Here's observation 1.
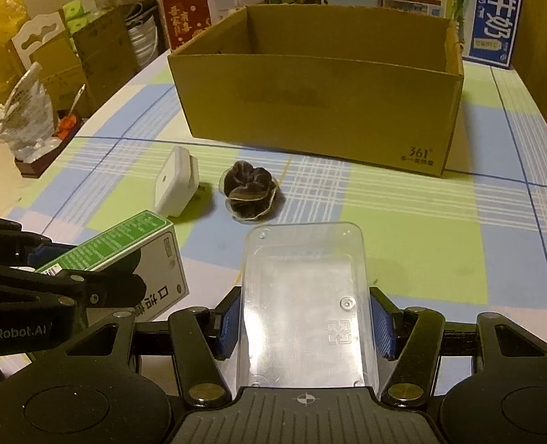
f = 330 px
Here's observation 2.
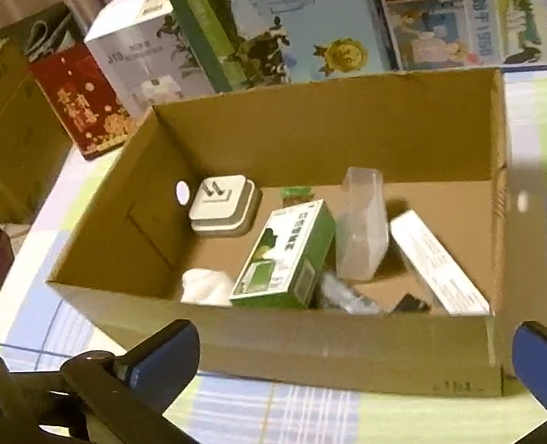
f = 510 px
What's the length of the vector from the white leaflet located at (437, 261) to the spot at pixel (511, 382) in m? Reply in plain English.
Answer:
The real-world distance between the white leaflet located at (437, 261) and the spot at pixel (511, 382) is approximately 0.106 m.
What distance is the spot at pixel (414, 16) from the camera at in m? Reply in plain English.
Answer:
The range from the camera to the spot at pixel (414, 16) is 0.514 m.
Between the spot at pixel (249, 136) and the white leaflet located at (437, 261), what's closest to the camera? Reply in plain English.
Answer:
Measured from the camera, the closer of the spot at pixel (249, 136) and the white leaflet located at (437, 261) is the white leaflet located at (437, 261).
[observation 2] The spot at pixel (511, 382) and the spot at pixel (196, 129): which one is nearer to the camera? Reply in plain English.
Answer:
Between the spot at pixel (511, 382) and the spot at pixel (196, 129), the lens is nearest to the spot at pixel (511, 382).
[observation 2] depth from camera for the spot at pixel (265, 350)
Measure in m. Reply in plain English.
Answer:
The camera sees the spot at pixel (265, 350) at a depth of 0.343 m.
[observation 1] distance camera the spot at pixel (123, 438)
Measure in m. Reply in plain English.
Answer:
Relative to the camera, the spot at pixel (123, 438) sits at a depth of 0.044 m.
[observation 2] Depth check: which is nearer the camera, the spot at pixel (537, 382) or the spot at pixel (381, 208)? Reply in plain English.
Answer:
From the camera's viewpoint, the closer of the spot at pixel (537, 382) and the spot at pixel (381, 208) is the spot at pixel (537, 382).
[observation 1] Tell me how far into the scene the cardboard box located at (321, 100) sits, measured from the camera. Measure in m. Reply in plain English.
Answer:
The cardboard box located at (321, 100) has a depth from the camera of 0.335 m.
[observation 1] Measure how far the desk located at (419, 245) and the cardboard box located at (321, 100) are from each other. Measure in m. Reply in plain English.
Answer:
distance from the desk located at (419, 245) to the cardboard box located at (321, 100) is roughly 0.178 m
